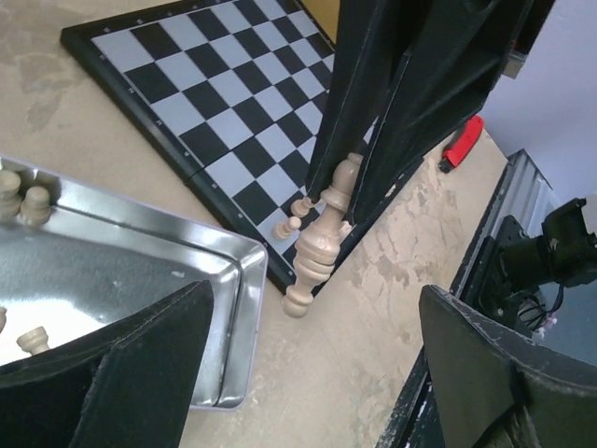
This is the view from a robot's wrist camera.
Question: dist the surface at (x=404, y=411) to the surface at (x=537, y=372)? Answer in cm. Round it.
Answer: 35 cm

Question: Estimate how far the surface at (x=343, y=308) lies from the surface at (x=367, y=307) in the physical scene. Answer in cm. Round it.
Answer: 3 cm

Question: Which sits in front relative to the camera, the surface at (x=498, y=395) or the surface at (x=91, y=79)?
Answer: The surface at (x=498, y=395)

Question: So is the surface at (x=537, y=372) further from the camera than 3 cm, would you say?
Answer: Yep

